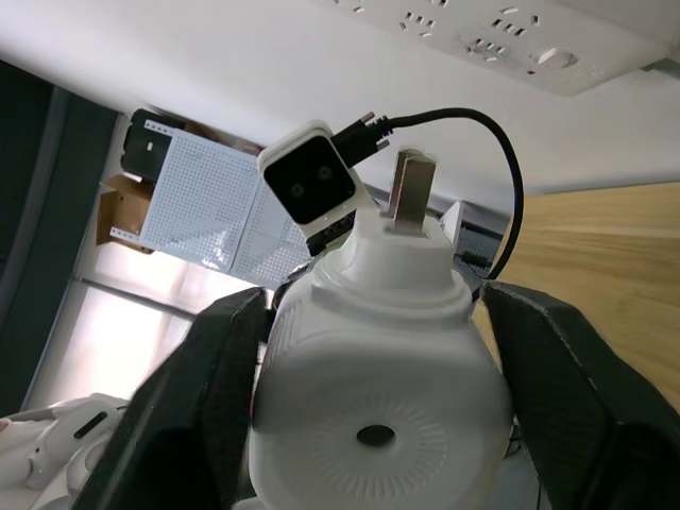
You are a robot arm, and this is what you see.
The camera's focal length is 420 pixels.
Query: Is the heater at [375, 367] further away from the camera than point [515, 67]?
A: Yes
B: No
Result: B
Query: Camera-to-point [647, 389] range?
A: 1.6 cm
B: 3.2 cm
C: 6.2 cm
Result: C
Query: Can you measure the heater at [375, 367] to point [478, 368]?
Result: 2.1 cm
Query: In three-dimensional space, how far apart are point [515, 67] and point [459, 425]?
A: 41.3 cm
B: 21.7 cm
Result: B
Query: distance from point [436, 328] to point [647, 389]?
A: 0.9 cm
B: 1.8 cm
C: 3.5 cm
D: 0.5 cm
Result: C
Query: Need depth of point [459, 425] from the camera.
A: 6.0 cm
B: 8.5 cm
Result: B
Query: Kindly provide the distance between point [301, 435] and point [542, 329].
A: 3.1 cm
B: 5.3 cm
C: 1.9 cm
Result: B
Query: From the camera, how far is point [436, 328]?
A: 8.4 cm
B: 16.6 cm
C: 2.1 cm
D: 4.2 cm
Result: A
